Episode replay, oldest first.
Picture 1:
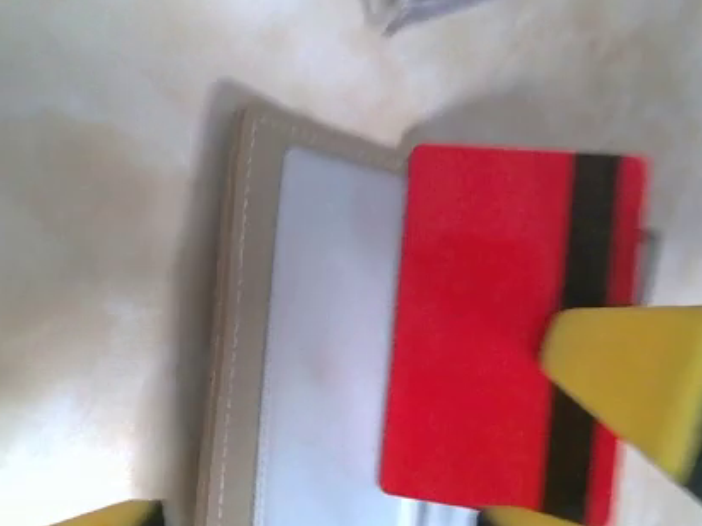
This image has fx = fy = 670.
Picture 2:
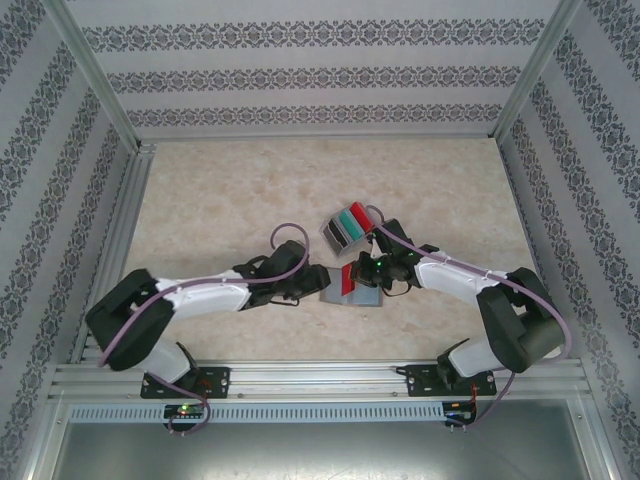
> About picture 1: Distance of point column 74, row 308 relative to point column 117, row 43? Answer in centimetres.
4.8 cm
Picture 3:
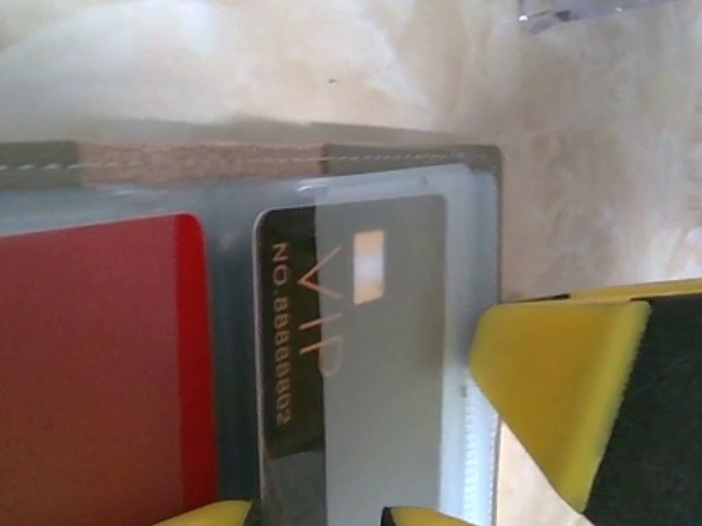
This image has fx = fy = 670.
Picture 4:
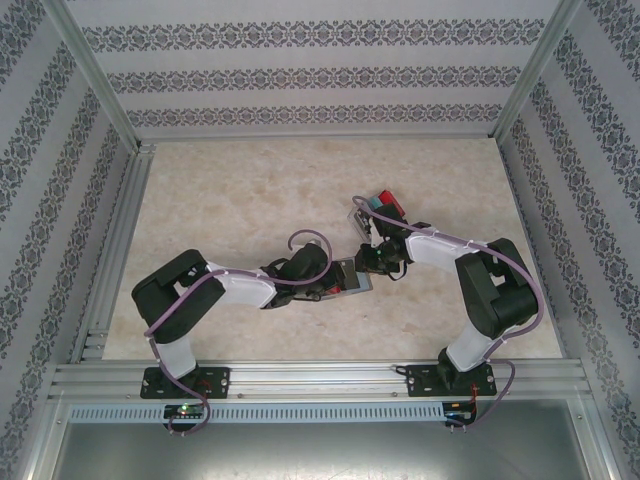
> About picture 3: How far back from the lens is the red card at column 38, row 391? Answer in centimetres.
6.9 cm
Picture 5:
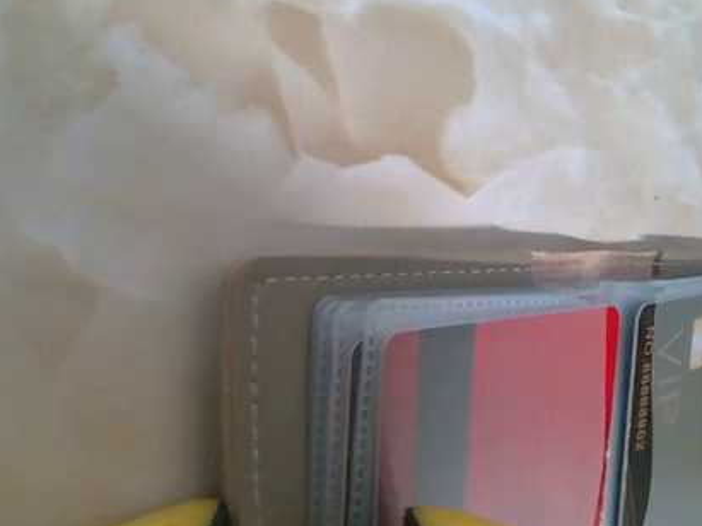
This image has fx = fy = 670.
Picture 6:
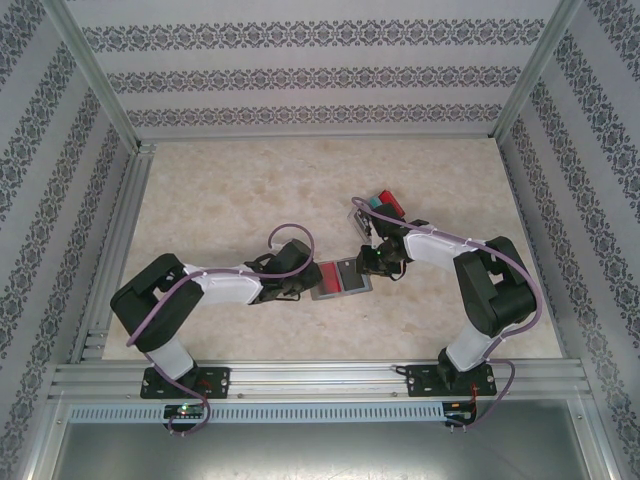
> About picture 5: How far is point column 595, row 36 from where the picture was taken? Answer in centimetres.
13.3 cm
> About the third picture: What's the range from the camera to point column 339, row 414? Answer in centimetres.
11.2 cm
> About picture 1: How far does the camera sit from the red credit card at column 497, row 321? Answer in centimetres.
15.6 cm
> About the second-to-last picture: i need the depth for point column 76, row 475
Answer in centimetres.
8.1 cm
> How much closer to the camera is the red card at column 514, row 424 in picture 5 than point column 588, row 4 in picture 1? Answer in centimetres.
9.9 cm
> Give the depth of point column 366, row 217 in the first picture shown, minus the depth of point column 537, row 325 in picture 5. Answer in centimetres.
3.6 cm
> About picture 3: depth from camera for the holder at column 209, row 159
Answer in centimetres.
10.0 cm
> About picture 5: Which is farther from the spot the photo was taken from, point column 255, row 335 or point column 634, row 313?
point column 634, row 313
